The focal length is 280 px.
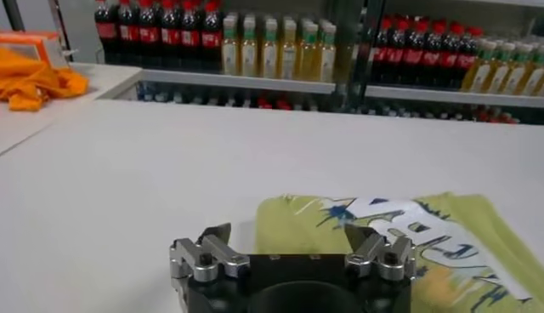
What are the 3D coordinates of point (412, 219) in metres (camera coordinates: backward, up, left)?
(-0.321, -0.068, -0.162)

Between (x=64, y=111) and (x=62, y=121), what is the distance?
1.74 inches

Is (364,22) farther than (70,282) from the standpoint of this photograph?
Yes

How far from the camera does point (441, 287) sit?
0.24 meters

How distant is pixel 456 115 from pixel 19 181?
1.53m

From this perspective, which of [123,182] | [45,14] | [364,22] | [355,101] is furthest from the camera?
[45,14]

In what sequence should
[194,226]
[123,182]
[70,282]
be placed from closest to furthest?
1. [70,282]
2. [194,226]
3. [123,182]

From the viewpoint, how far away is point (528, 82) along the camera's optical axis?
1.11 m

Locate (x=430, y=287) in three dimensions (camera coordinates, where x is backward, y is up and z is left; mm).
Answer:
(-241, -109, -137)

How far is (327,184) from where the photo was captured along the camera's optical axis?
0.38 m

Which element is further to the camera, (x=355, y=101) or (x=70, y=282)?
(x=355, y=101)

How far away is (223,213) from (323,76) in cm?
87.5

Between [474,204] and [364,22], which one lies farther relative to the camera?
[364,22]

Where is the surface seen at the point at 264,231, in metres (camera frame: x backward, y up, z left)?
(-0.284, -0.072, 0.008)

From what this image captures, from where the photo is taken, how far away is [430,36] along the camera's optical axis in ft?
3.39

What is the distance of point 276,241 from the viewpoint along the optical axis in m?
0.28

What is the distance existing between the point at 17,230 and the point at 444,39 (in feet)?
4.22

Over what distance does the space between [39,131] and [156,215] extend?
0.29m

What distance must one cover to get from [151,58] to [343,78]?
0.69m

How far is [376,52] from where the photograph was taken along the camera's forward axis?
1031 millimetres

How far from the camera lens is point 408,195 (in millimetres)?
369

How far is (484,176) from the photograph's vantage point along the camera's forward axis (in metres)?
0.43

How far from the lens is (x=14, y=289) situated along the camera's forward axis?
0.703 ft
